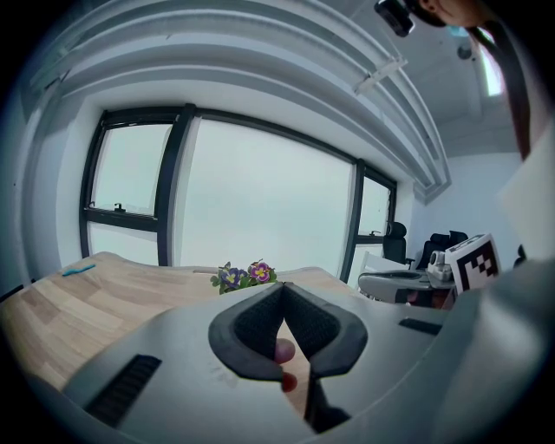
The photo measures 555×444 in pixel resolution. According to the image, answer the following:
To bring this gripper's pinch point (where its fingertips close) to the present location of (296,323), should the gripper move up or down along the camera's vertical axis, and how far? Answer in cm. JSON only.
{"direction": "down", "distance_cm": 2.6}

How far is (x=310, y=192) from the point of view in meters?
1.14

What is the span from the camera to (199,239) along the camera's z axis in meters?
0.87

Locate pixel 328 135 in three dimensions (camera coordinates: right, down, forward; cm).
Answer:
(41.2, -71.6, 96.1)

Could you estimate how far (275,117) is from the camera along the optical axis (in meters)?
0.84

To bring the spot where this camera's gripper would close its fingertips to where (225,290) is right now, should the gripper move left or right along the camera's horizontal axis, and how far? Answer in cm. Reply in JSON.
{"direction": "left", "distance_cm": 16.0}

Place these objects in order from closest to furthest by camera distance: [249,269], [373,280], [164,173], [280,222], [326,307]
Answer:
[326,307], [373,280], [249,269], [164,173], [280,222]

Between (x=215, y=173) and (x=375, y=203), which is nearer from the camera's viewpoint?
(x=215, y=173)

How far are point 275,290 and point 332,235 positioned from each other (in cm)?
129.0

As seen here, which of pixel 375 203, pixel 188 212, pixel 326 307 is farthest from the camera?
pixel 375 203

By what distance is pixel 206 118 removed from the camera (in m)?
0.79

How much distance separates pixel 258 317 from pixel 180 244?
1.04 m

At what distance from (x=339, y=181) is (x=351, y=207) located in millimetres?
304

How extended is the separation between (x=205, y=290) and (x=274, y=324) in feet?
1.55

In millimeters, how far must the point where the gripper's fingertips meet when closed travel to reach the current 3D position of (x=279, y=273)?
611

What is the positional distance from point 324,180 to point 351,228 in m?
0.57

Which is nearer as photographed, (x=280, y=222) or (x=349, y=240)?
(x=280, y=222)

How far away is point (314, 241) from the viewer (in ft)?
3.91

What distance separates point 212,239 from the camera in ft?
2.96

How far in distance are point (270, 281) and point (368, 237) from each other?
1503 mm

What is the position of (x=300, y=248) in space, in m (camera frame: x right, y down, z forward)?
(0.188, 0.257, 1.147)

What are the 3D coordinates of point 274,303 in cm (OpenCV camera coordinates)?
(-0.4, 6.4, 9.0)

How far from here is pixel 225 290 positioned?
322mm

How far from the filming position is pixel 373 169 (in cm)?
132.2

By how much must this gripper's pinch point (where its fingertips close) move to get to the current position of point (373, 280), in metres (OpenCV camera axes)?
(0.122, 0.031, 0.039)

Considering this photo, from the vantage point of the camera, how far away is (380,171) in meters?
1.36

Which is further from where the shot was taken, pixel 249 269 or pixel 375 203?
pixel 375 203
